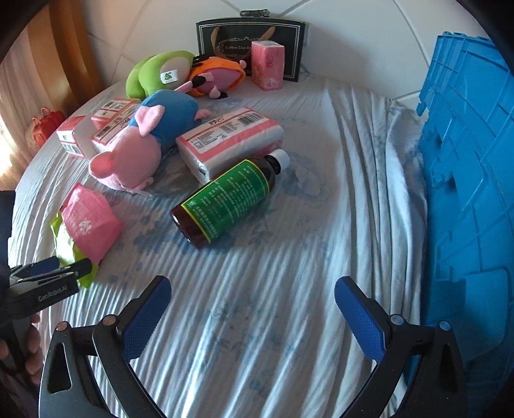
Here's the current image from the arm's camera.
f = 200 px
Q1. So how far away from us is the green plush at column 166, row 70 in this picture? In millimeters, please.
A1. 267 millimeters.

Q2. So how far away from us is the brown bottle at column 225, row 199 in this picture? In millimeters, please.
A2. 178 millimeters.

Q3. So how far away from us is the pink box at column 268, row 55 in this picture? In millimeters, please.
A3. 304 millimeters.

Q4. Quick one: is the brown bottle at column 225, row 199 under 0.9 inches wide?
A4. No

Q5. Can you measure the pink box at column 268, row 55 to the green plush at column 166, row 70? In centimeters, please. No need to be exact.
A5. That's roughly 21 centimeters.

